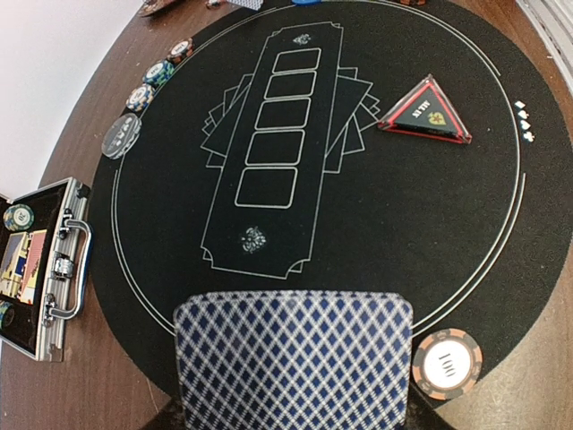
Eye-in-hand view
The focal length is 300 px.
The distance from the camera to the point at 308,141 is 22.8 centimeters.
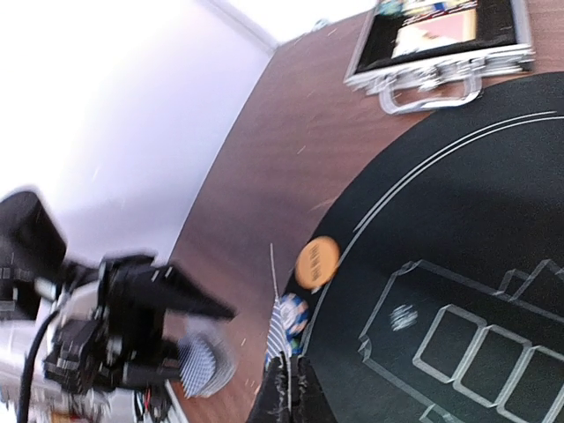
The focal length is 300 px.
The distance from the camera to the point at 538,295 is 13.5 centimeters.
